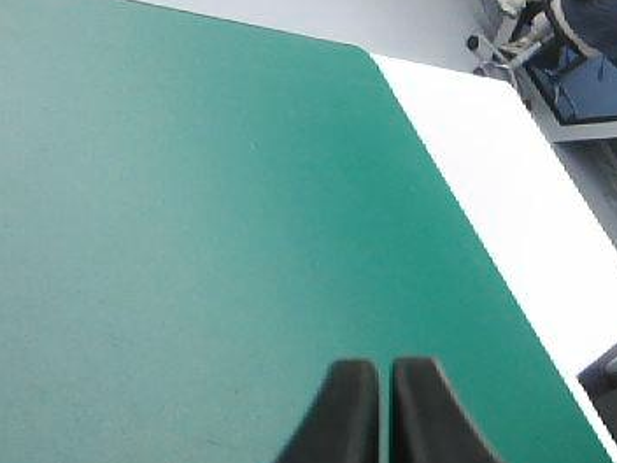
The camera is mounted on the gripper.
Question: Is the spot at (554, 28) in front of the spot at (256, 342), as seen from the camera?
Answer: No

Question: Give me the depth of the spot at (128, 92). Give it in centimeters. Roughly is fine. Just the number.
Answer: 62

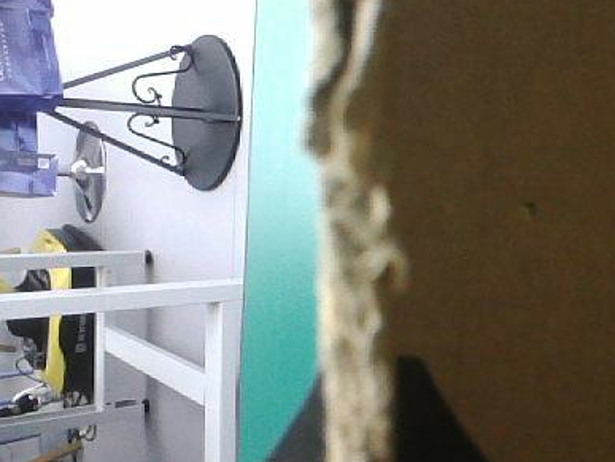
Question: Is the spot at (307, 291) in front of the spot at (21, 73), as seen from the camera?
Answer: Yes

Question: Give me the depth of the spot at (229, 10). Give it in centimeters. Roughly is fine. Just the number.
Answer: 232

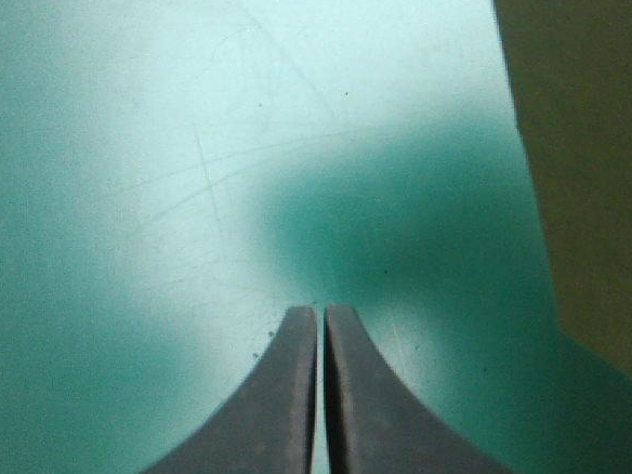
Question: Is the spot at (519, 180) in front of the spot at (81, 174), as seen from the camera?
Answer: No

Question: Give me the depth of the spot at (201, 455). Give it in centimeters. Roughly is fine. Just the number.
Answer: 7

